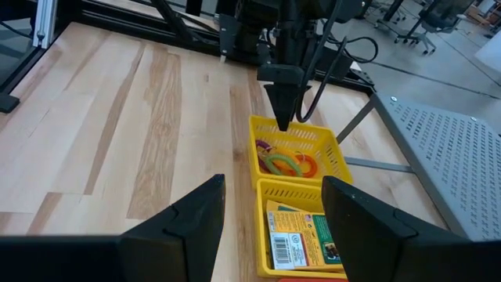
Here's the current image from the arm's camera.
> Is a rightward sweep from the image centre the one that risks meeting the grey perforated stand seen at x=448, y=141?
Yes.
> If you cut the photo in half but wanted to keep the part of the grey perforated stand seen at x=448, y=141, which half would you throw away, left or right?
Left.
